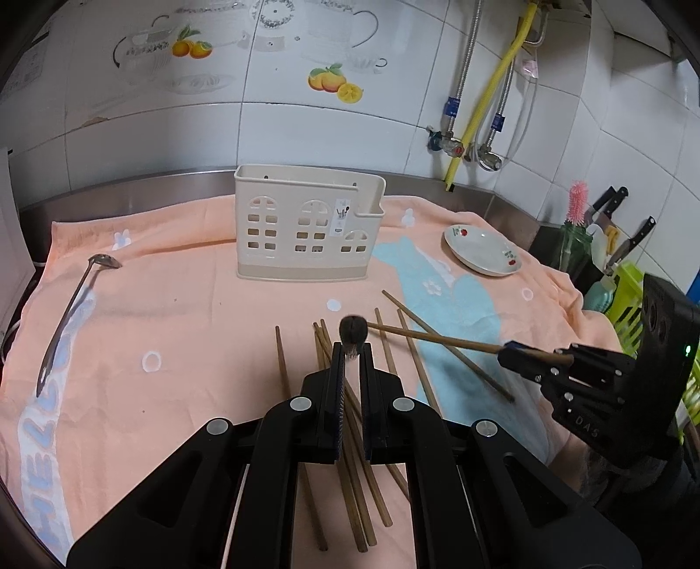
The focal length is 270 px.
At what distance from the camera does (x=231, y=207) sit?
1.262 ft

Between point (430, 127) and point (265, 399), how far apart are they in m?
0.546

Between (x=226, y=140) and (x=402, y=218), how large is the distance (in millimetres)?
377

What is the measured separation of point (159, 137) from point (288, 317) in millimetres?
348

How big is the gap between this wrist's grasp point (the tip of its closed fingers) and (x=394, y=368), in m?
0.173

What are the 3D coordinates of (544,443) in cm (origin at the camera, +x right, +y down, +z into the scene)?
(23.6, 19.7, 22.2)

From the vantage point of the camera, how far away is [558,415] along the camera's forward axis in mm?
119

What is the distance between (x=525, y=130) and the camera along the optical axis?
1.660 feet

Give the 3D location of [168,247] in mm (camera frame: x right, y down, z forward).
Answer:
(-289, -54, 350)

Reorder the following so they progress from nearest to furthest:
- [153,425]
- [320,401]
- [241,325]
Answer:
[320,401]
[153,425]
[241,325]

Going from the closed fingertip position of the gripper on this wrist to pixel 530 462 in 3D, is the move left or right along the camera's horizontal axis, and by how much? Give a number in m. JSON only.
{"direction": "right", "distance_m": 0.044}

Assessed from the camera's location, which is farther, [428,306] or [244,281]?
[428,306]

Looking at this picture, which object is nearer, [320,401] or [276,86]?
[320,401]

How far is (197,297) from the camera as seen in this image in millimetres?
301

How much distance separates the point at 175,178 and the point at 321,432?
42.4 centimetres

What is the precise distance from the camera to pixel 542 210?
1.794 ft

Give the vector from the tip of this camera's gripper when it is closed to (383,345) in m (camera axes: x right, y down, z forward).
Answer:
(0.036, 0.040, 0.180)

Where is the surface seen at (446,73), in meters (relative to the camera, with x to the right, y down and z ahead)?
(0.190, -0.421, 0.396)

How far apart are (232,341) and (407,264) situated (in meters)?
0.319

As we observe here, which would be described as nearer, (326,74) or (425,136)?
(326,74)

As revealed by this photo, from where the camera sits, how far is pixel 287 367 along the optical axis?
10.27 inches

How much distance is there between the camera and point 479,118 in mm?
457

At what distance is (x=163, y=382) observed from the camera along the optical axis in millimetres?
205

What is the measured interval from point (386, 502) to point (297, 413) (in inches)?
7.19

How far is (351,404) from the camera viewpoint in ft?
0.772

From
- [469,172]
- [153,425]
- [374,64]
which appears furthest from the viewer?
[469,172]

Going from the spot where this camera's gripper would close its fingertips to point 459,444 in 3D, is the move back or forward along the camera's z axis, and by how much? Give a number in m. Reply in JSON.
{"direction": "back", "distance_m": 0.071}
